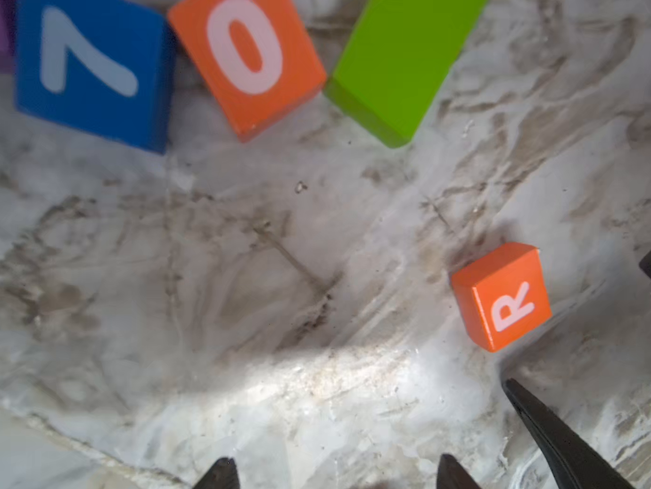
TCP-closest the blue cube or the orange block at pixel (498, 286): the orange block
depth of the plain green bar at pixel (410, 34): 89 mm
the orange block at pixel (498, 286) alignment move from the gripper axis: right by 60 mm, then up by 36 mm
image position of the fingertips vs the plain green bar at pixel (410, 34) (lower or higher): lower
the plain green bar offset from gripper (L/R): right by 20 mm
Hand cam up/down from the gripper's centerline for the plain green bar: up
